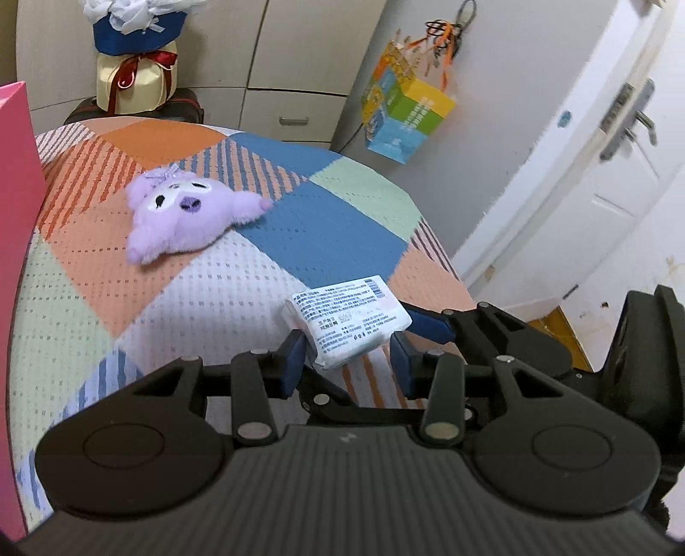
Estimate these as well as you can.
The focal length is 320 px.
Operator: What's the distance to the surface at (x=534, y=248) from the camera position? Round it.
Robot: 27 in
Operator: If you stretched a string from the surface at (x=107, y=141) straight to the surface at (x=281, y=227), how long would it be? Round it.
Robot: 9 in
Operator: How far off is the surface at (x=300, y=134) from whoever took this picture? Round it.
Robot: 40 in
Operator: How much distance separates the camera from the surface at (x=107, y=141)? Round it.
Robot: 10 in
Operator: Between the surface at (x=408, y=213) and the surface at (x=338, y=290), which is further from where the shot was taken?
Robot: the surface at (x=408, y=213)
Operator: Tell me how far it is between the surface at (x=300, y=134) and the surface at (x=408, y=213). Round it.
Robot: 31 in
